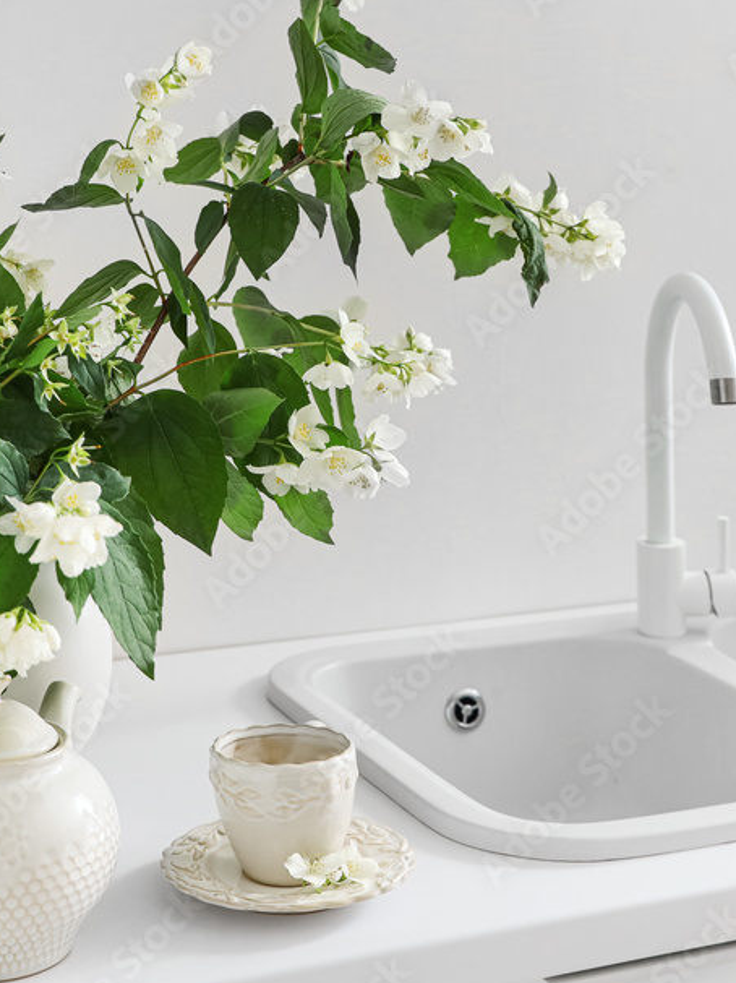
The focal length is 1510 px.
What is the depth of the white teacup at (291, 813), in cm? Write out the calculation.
Endpoints: (283, 725), (283, 886)
Real span: about 9.7 cm
Span in the image = 886 - 725 = 161 px
Depth = focal length * real span / span in the image = 1510 * 9.7 / 161 = 91.0 cm
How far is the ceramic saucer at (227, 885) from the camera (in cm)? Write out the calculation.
Endpoints: (161, 867), (414, 862)
Real span: about 15.8 cm
Span in the image = sqrt((414 - 161)^2 + (867 - 862)^2) = 253 px
Depth = focal length * real span / span in the image = 1510 * 15.8 / 253 = 94.3 cm
